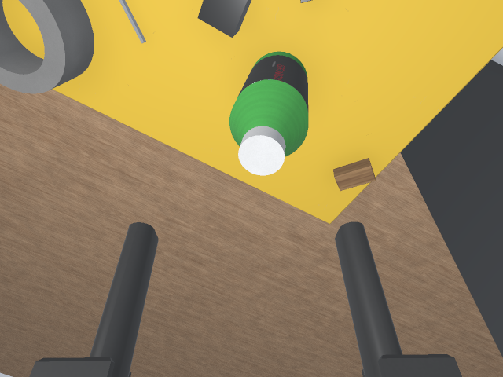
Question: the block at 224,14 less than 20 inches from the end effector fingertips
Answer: yes

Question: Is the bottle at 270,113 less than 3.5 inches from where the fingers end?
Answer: no

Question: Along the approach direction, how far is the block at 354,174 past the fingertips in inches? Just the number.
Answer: 6.8

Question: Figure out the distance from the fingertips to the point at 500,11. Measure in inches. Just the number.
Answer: 11.8

